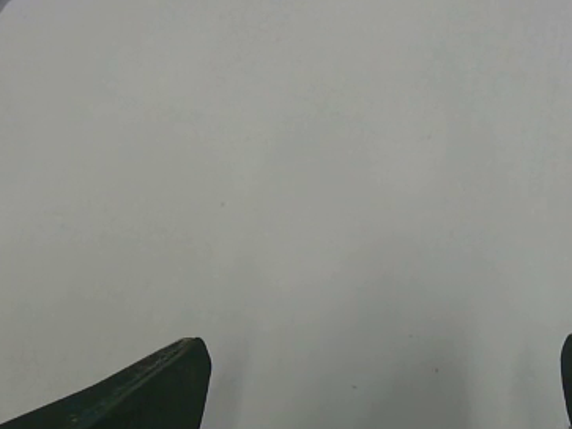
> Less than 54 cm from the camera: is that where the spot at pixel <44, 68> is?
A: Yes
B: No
A: Yes
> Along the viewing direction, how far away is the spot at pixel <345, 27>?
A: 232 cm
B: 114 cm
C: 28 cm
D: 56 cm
C: 28 cm
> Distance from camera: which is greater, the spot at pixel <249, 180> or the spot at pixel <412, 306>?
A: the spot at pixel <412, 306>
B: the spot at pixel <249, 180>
B: the spot at pixel <249, 180>
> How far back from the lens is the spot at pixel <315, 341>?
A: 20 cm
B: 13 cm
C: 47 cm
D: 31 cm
A: 20 cm
